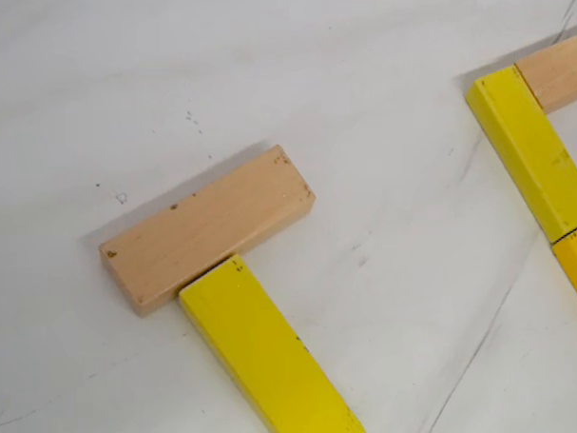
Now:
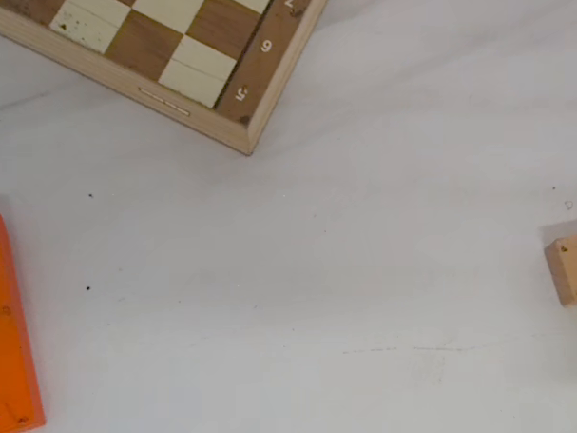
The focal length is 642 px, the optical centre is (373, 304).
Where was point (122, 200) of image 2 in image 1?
out of view
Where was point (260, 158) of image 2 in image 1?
out of view
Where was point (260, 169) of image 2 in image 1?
out of view
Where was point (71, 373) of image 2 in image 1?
out of view
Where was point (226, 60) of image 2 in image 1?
out of view
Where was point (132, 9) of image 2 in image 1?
out of view
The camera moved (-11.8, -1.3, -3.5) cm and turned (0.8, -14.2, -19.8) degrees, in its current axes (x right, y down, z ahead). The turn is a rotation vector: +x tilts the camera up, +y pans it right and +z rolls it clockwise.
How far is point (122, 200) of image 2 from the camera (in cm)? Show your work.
Match in image 1: out of view, so can't triangulate
Estimated depth ~ 29.3 cm
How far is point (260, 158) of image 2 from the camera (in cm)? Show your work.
Match in image 1: out of view, so can't triangulate
Estimated depth ~ 30.7 cm
